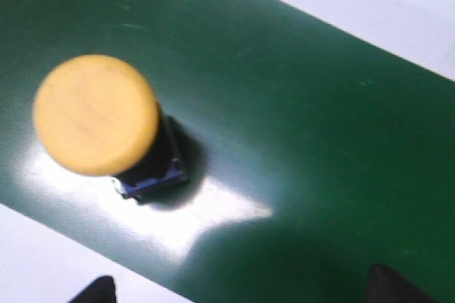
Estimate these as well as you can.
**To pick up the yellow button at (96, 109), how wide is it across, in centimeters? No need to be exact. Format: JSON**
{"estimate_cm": 4}

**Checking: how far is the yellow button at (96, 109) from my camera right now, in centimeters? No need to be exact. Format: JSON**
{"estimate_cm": 13}

